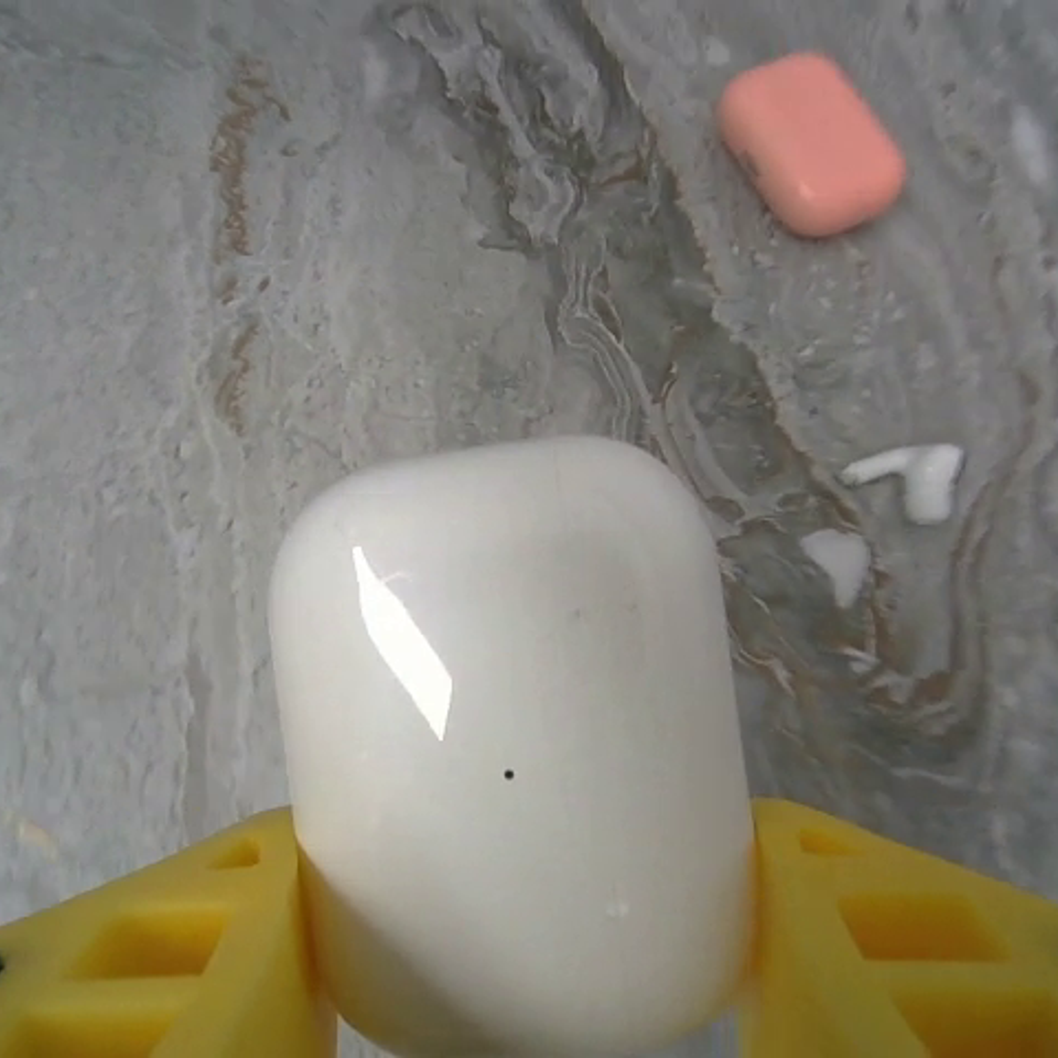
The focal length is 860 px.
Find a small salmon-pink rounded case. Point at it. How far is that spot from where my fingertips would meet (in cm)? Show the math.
Where the fingertips would meet: at (530, 855), depth ≈ 9.3 cm
Small salmon-pink rounded case: at (810, 142), depth ≈ 25.6 cm
Forward = object depth - fingertip depth = 25.6 - 9.3 = 16.3 cm
Right of the fingertips ≈ 8.5 cm
Down from the fingertips ≈ -15.2 cm
Total distance = √(forward² + right² + down²) = √(16.3² + 8.5² + (-15.2)²) = 23.9 cm
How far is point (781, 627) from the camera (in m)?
0.225
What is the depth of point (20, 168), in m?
0.237
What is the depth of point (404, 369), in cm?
23.4
